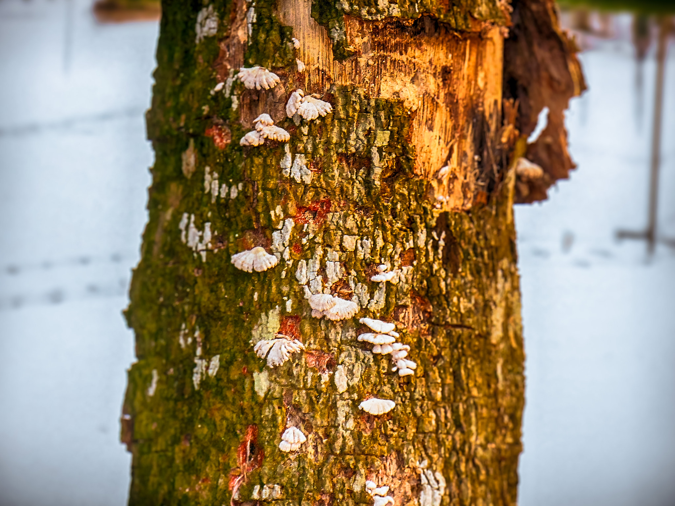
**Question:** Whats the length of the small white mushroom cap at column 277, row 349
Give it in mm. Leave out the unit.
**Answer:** 24

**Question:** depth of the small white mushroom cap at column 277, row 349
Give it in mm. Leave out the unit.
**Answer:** 421

